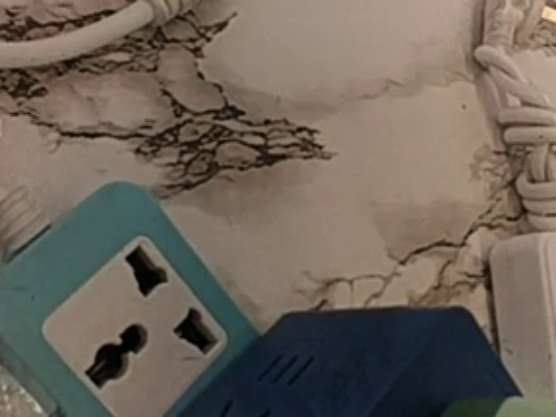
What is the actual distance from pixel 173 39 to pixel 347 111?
0.069m

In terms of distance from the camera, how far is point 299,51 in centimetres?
22.5

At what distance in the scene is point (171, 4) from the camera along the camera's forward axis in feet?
0.614

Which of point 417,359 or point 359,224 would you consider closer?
point 417,359

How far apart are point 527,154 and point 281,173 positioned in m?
0.128

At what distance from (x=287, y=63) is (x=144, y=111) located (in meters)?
0.057

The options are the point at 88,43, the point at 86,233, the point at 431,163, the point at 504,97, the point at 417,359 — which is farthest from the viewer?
the point at 504,97

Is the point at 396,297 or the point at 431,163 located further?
the point at 431,163

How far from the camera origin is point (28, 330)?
13.1 cm

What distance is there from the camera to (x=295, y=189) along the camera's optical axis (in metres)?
0.214

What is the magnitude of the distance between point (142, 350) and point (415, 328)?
0.063 meters

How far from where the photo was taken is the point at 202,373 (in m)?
0.147

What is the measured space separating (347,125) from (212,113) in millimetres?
53

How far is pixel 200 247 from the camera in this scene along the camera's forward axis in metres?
0.191

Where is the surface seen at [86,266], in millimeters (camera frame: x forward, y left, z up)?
(141, 43, -13)

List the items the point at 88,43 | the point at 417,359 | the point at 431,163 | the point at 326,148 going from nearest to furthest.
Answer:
1. the point at 417,359
2. the point at 88,43
3. the point at 326,148
4. the point at 431,163

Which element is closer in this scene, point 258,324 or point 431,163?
point 258,324

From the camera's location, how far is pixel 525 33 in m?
0.281

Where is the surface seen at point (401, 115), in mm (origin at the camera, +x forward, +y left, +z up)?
(246, -47, 36)

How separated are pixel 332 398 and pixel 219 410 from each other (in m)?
0.030

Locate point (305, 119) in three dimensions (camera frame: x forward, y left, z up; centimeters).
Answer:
(22.1, -0.9, 3.0)

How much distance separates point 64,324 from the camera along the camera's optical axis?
13.5cm

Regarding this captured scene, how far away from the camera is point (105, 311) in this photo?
141 mm
